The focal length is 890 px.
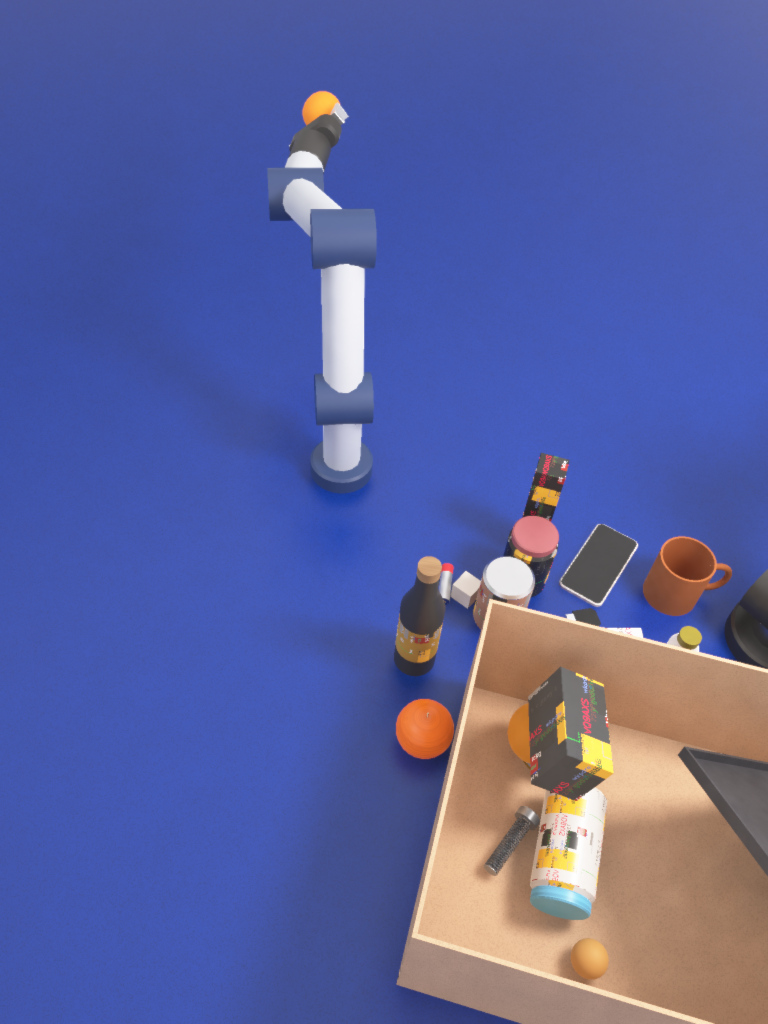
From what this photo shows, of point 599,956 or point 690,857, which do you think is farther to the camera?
point 690,857

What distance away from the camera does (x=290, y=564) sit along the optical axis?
4.506 ft

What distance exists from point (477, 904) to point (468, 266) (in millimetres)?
1279

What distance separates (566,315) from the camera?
1.79 metres

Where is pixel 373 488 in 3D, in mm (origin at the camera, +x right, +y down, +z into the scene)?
(-18, -39, 1478)

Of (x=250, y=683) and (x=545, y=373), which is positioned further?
(x=545, y=373)

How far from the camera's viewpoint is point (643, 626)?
4.392 feet

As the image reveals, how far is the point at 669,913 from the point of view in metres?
1.08

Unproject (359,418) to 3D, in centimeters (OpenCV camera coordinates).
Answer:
(-3.7, -14.2, 134.8)

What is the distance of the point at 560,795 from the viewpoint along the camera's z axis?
1091 millimetres

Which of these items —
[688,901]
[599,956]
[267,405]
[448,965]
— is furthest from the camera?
[267,405]

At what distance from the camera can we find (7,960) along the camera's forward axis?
3.315ft

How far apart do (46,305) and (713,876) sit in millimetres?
1500

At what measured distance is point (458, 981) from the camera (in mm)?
929

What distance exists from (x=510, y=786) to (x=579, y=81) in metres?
2.02

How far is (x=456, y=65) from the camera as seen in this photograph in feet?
8.02

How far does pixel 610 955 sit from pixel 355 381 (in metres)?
0.83
